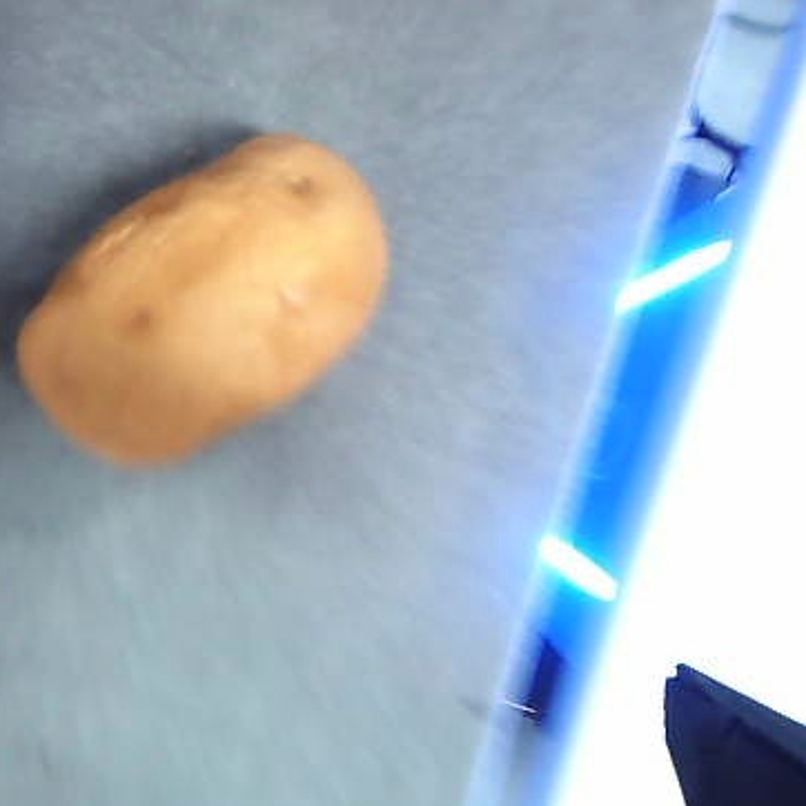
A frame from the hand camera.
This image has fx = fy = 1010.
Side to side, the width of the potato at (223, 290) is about 5.8 cm.
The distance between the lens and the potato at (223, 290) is 22.7 cm.
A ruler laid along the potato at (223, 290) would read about 9.4 cm.
